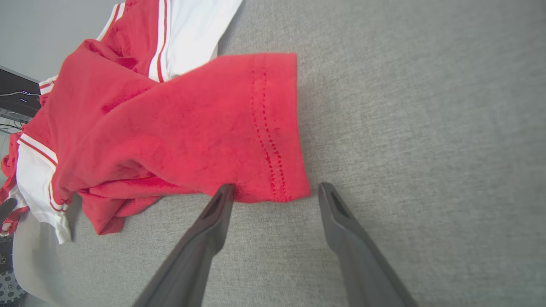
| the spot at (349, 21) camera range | 11.4 cm. |
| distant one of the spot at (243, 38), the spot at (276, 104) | The spot at (243, 38). |
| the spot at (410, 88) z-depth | 9.4 cm. |
